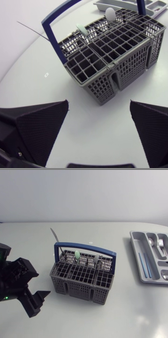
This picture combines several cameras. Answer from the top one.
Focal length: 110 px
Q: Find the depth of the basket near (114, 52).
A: roughly 6.5 inches
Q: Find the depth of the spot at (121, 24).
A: roughly 7.5 inches
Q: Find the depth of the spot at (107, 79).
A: roughly 7.1 inches
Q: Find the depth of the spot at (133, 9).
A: roughly 15.3 inches
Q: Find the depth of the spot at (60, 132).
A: roughly 10.3 inches
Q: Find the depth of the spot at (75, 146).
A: roughly 9.0 inches
